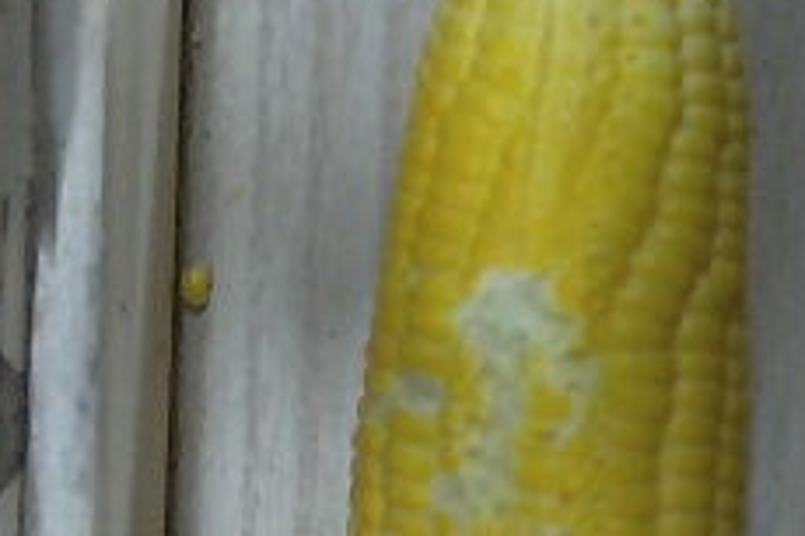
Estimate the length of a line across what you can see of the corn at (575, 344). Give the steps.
Actual size ~ 4.5 cm
Endpoints: (371, 328), (747, 359)
Size in pixels = sqrt((747 - 371)**2 + (359 - 328)**2) = 377 px
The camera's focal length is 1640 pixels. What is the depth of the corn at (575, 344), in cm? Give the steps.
Depth = focal length * actual size / size in pixels = 1640 * 4.5 / 377 = 19.6 cm
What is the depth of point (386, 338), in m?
0.19
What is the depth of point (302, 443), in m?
0.23
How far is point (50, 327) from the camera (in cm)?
19.0
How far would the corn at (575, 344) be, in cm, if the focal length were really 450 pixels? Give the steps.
Depth = focal length * actual size / size in pixels = 450 * 4.5 / 377 = 5.4 cm
